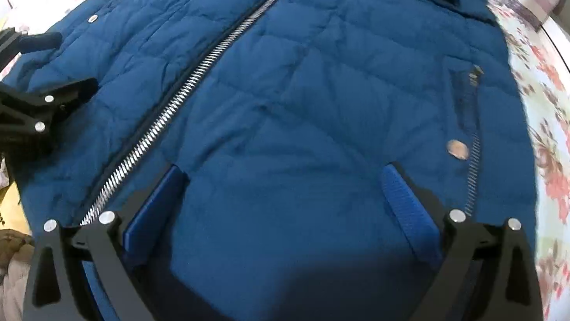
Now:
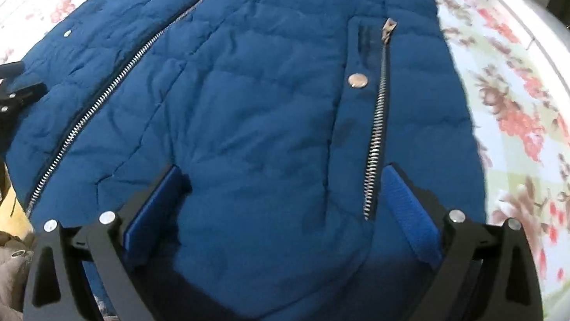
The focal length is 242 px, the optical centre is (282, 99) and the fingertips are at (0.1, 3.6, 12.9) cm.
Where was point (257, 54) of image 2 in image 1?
[358, 104]
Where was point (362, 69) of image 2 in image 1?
[459, 132]
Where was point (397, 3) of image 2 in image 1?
[480, 44]
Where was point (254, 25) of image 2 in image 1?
[350, 57]
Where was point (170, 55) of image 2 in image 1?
[245, 88]
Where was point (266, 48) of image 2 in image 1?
[368, 96]
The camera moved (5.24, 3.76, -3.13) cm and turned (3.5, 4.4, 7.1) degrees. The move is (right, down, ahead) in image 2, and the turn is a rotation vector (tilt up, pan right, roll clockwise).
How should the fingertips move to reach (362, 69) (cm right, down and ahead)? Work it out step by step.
Same point in image 1: (459, 132)
Lens distortion: too large to triangulate
Depth ≈ 16.1 cm
Right of the camera ≈ 5.5 cm
Down from the camera ≈ -2.1 cm
From the fingertips = (right, down, depth) − fingertips = (5.5, -2.1, 16.1) − (0.1, 3.6, 12.9) = (5.4, -5.7, 3.2) cm
Would closing now pinch that exact spot? no
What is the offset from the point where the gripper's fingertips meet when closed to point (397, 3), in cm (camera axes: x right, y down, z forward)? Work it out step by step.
Same point in image 1: (480, 44)
Lens distortion: too large to triangulate
Depth ≈ 23.1 cm
Right of the camera ≈ 12.8 cm
Down from the camera ≈ -10.7 cm
From the fingertips = (right, down, depth) − fingertips = (12.8, -10.7, 23.1) − (0.1, 3.6, 12.9) = (12.7, -14.3, 10.2) cm
Would closing now pinch that exact spot? no
